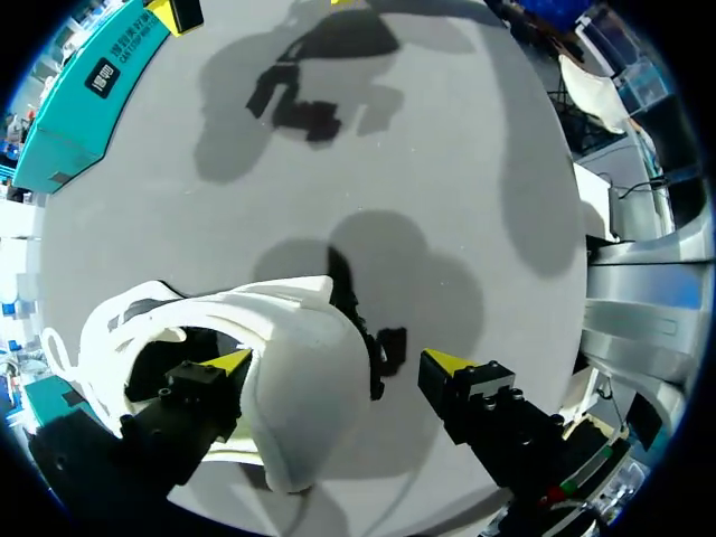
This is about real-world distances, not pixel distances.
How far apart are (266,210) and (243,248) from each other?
0.033 meters

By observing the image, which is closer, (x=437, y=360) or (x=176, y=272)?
(x=437, y=360)

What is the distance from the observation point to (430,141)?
168 mm

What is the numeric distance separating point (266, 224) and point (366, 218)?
0.239 feet

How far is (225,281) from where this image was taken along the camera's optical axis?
0.539 ft

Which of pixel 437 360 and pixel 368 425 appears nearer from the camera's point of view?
pixel 437 360

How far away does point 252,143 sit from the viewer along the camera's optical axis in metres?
0.165

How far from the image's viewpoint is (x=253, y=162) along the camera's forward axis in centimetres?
16.5

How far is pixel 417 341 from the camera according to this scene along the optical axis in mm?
167

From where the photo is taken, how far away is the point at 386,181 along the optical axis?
0.548 feet

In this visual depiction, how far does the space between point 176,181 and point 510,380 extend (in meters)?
0.265

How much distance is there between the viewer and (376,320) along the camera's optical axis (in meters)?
0.166

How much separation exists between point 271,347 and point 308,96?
0.201 meters

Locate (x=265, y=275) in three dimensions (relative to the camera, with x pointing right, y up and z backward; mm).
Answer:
(-61, -6, -165)

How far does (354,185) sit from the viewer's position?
0.547ft

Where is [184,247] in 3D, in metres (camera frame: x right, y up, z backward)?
(-0.140, 0.017, -0.163)

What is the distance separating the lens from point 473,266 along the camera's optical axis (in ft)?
0.551

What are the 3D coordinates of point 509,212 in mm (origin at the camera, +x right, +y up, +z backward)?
(139, 49, -169)

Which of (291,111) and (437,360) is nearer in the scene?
(437,360)

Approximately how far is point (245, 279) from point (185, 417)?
0.425 feet

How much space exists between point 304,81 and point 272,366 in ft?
0.745
